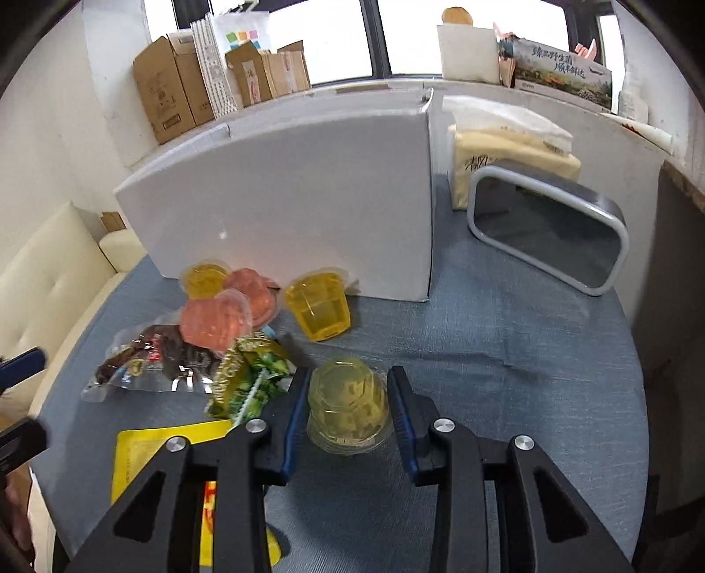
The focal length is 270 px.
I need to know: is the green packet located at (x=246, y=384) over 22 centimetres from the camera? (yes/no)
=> No
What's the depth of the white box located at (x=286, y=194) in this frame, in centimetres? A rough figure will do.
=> Maybe 14 centimetres.
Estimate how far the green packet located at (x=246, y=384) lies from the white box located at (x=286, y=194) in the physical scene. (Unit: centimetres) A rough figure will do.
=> Straight line: 10 centimetres.
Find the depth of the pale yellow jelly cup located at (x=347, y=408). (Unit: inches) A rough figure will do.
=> About 4 inches from the camera.
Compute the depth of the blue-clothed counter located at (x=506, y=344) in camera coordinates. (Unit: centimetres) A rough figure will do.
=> It's roughly 14 centimetres from the lens.
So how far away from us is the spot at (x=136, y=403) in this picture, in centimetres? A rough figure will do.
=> 15 centimetres, roughly.
